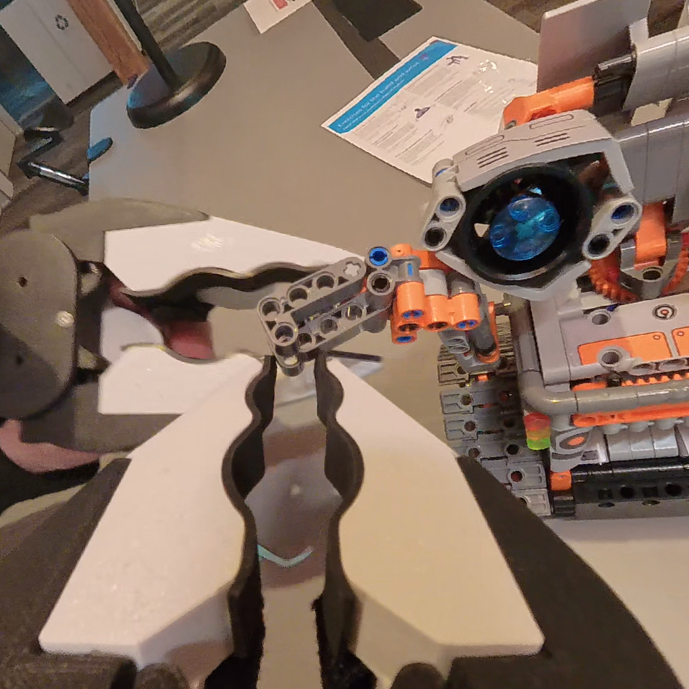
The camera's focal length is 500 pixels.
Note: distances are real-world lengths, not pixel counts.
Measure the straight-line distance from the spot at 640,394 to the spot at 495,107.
About 62.3 cm.
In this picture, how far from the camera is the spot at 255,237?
About 18.6 cm.
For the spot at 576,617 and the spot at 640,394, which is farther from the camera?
The spot at 640,394.
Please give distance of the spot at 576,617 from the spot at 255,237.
About 15.6 cm.
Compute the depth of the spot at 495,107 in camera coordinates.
About 69.9 cm.
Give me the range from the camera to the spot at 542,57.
About 15.0 cm.
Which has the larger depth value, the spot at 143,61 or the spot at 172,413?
The spot at 143,61.
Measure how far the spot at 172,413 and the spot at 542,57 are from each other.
About 15.1 cm.
